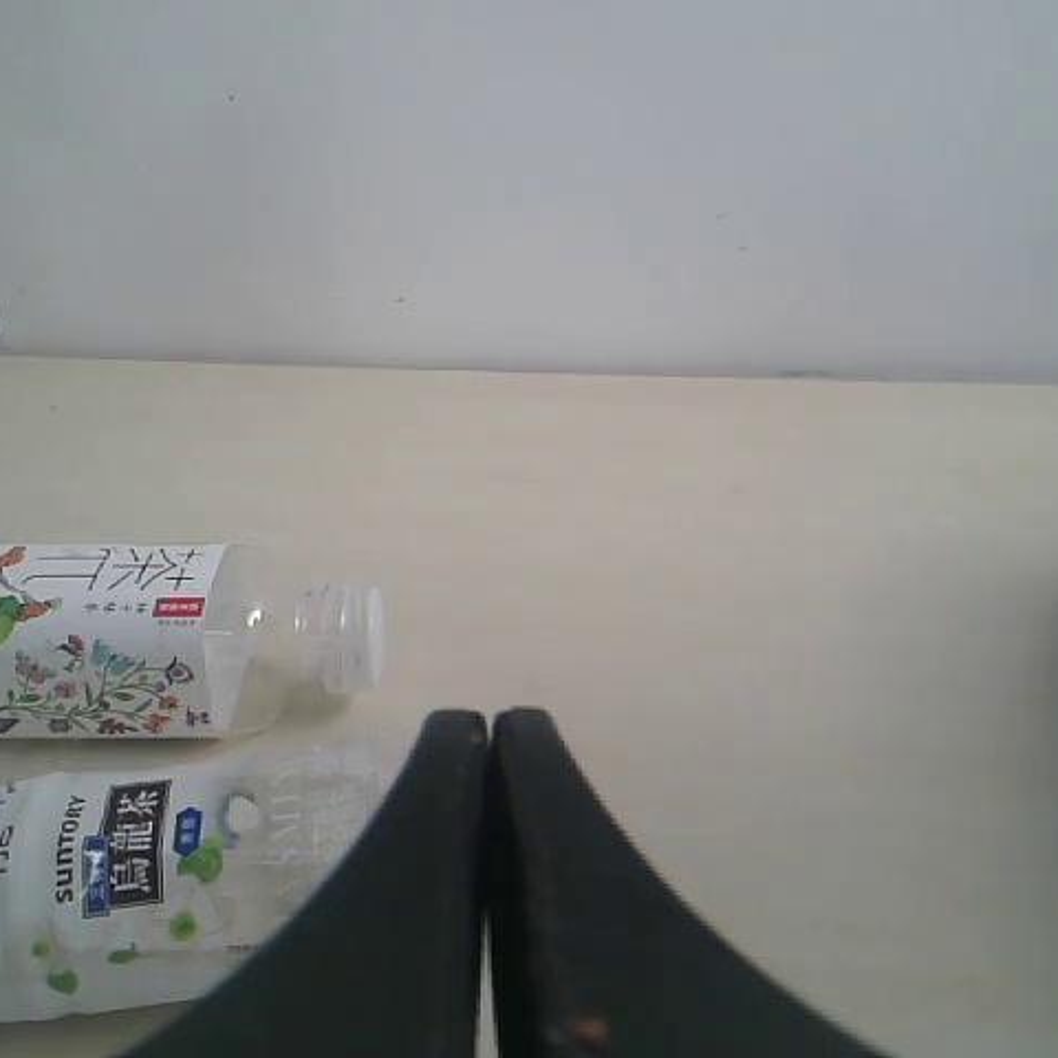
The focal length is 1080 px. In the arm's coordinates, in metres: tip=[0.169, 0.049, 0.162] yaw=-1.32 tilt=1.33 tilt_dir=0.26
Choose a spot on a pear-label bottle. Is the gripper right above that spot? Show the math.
Pear-label bottle: pixel (115, 640)
Going straight down, the gripper lands: below the picture
Error right in the picture ~ -0.128 m
Error up in the picture ~ 0.197 m
Picture right, in the arm's axes = (cos(yaw), sin(yaw)) = (cos(-1.32), sin(-1.32)) = (0.248, -0.969)
Picture up, in the arm's axes = (-sin(yaw), cos(yaw)) = (0.969, 0.248)
Move = error right * picture right + error up * picture up = -0.128 * (0.248, -0.969) + 0.197 * (0.969, 0.248) = (0.159, 0.173) m
Goal = tip + move = (0.169, 0.049) + (0.159, 0.173) = (0.328, 0.222) m
Length of the move = sqrt(0.159**2 + 0.173**2) = 0.235 m
Lined up (within 0.02 m)? 0.235 >= 0.02, so no
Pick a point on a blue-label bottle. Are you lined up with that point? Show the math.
Blue-label bottle: pixel (5, 893)
Going straight down, the gripper lands: below the picture
Error right in the picture ~ -0.123 m
Error up in the picture ~ 0.090 m
Picture right, in the arm's axes = (cos(yaw), sin(yaw)) = (cos(-1.32), sin(-1.32)) = (0.248, -0.969)
Picture up, in the arm's axes = (-sin(yaw), cos(yaw)) = (0.969, 0.248)
Move = error right * picture right + error up * picture up = -0.123 * (0.248, -0.969) + 0.090 * (0.969, 0.248) = (0.057, 0.142) m
Goal = tip + move = (0.169, 0.049) + (0.057, 0.142) = (0.226, 0.191) m
Length of the move = sqrt(0.057**2 + 0.142**2) = 0.153 m
Lined up (within 0.02 m)? 0.153 >= 0.02, so no
